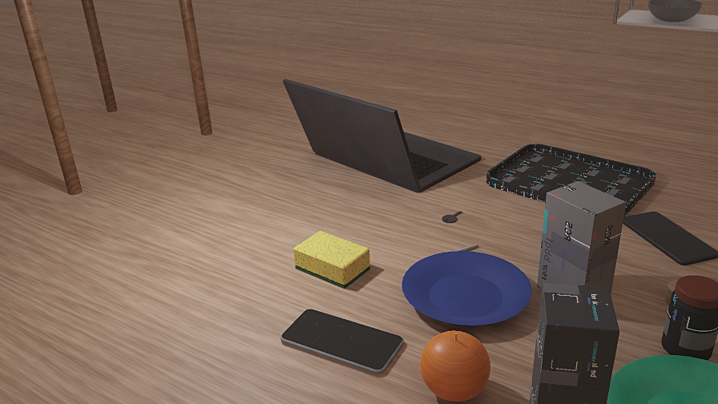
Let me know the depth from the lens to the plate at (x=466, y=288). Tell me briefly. Close to 97.7 centimetres.
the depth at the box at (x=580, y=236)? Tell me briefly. About 87.3 centimetres from the camera.
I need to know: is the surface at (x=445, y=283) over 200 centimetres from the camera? nope
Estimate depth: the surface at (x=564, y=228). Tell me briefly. 89.5 centimetres, roughly.
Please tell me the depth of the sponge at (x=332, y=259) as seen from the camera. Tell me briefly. The sponge at (x=332, y=259) sits about 99.9 centimetres away.
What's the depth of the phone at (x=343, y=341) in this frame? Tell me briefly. Roughly 87.3 centimetres from the viewpoint.
